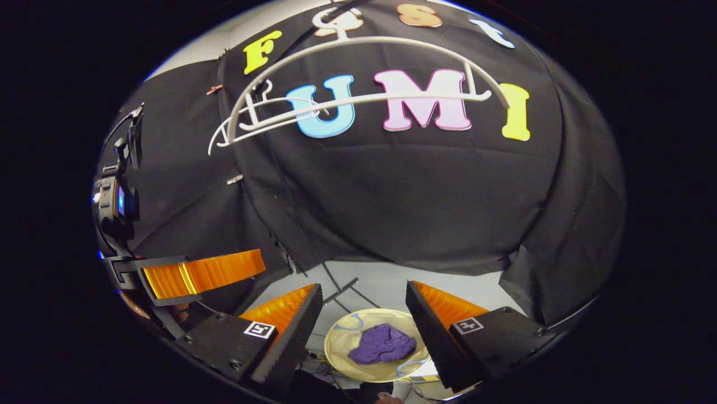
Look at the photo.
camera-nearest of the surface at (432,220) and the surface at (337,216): The surface at (432,220).
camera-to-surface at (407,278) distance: 41 inches.
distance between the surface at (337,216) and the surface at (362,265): 19 inches.
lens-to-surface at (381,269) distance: 45 inches.
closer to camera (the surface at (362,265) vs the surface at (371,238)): The surface at (371,238).
